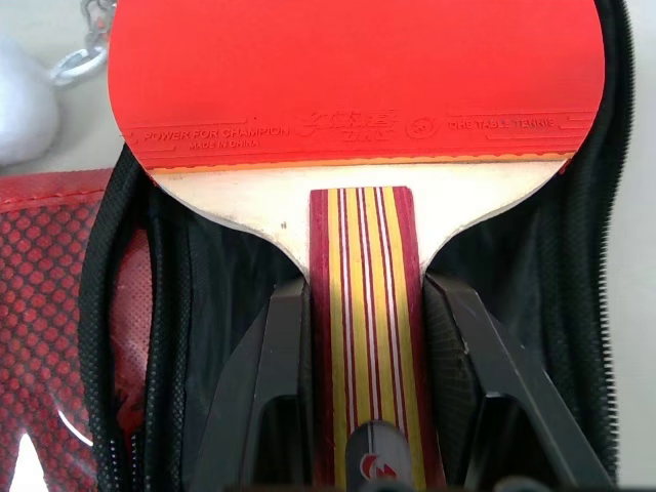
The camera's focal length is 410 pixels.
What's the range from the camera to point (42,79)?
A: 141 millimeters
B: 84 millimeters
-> A
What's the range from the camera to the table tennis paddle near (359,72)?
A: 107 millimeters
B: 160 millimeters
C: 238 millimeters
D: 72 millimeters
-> A
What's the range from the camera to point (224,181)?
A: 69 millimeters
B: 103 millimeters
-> B
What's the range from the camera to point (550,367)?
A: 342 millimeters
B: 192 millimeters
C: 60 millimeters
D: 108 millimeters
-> D
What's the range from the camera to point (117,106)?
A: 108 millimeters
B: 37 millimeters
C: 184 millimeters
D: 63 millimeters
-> A
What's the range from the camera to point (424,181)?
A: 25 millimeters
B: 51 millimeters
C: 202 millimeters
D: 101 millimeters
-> D
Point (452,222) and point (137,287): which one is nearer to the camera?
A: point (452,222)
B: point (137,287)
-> A
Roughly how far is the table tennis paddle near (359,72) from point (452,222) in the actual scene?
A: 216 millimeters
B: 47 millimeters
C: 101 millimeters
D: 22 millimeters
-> B
